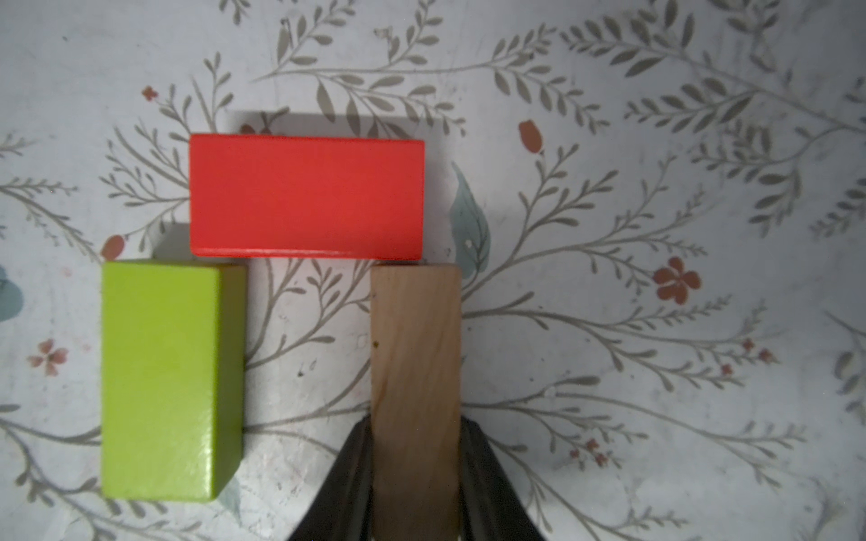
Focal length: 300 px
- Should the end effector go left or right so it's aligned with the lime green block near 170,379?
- Left.
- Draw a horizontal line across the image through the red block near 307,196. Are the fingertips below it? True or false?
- True.
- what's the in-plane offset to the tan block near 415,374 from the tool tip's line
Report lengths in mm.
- 2 millimetres to the left, 27 millimetres up.
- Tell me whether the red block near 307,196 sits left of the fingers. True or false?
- True.
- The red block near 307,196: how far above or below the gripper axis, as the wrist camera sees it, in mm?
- 68 millimetres up.
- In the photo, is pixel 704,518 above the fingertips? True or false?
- False.
